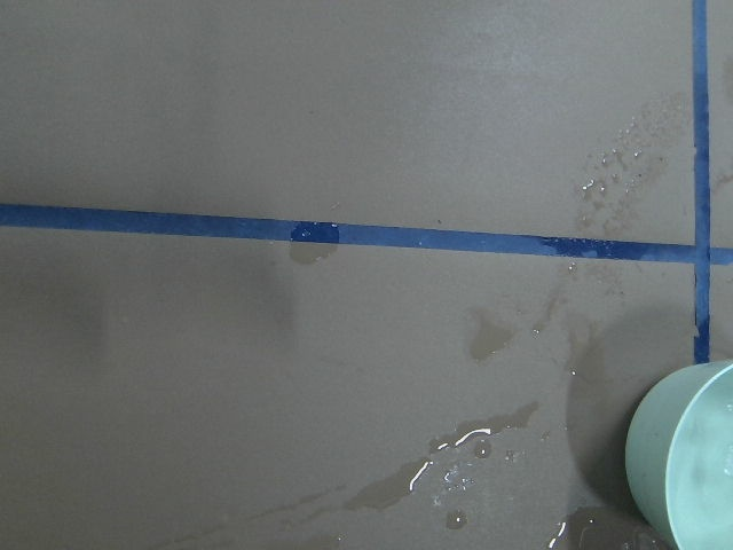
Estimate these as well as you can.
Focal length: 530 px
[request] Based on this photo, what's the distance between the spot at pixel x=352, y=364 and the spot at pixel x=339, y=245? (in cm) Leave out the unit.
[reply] 5.8
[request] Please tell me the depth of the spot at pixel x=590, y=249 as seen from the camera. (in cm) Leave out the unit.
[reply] 28.6
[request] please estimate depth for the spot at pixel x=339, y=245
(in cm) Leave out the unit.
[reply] 25.9
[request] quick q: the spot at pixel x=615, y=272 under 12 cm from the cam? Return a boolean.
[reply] false
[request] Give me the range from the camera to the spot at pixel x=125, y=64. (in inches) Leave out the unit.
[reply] 9.5
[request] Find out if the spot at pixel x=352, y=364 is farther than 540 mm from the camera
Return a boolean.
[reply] false
